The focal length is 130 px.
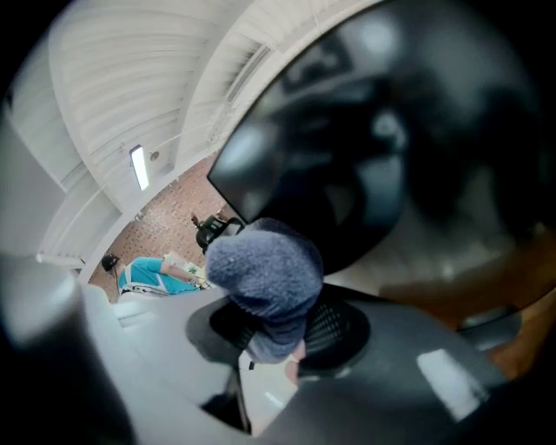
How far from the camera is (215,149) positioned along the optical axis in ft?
11.584

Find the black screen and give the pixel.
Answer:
(390,130)

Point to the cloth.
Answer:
(265, 268)

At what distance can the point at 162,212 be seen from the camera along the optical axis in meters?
2.352

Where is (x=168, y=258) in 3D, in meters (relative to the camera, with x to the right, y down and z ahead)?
(-2.166, 0.782, 2.035)

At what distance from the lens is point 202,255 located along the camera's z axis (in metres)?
2.812

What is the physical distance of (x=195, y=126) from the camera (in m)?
2.342

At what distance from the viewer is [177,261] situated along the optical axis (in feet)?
7.038

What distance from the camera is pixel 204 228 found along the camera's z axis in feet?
3.376

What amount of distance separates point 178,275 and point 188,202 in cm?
241.3

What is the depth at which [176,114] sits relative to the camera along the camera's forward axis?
1.539 m

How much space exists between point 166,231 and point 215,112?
3004 millimetres

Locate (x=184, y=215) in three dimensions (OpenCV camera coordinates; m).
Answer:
(-2.224, -0.075, 2.676)

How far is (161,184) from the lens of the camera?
2358 mm

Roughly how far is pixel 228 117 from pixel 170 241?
3.299 meters

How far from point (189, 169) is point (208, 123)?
1291 millimetres
